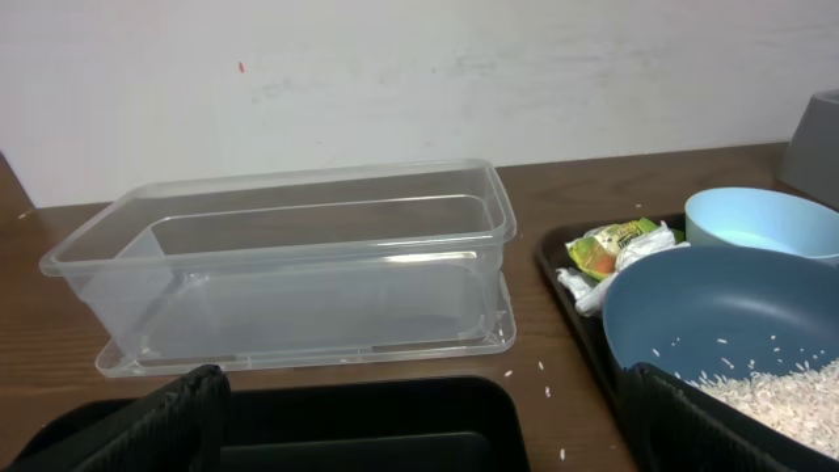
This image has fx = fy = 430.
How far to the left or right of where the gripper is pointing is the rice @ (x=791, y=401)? Right by 0.223 m
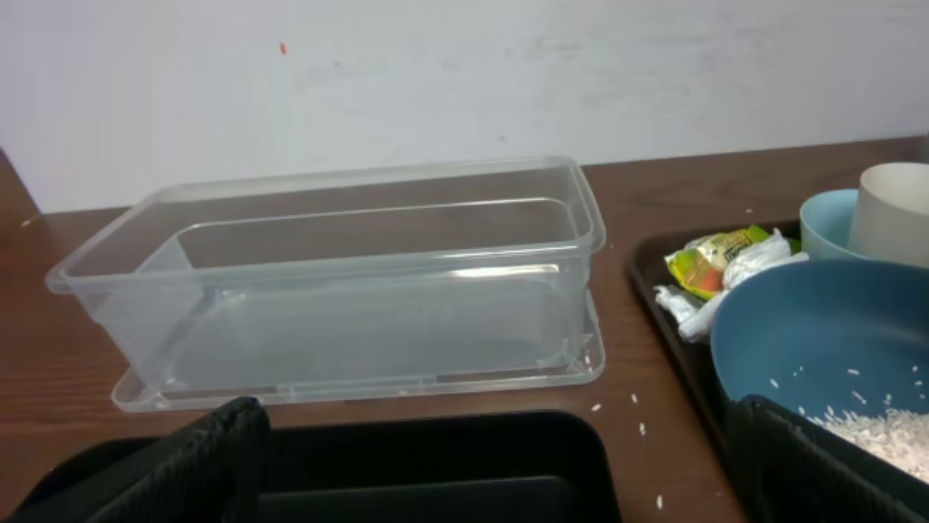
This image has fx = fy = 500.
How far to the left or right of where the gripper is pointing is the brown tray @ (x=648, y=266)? Right by 0.125 m
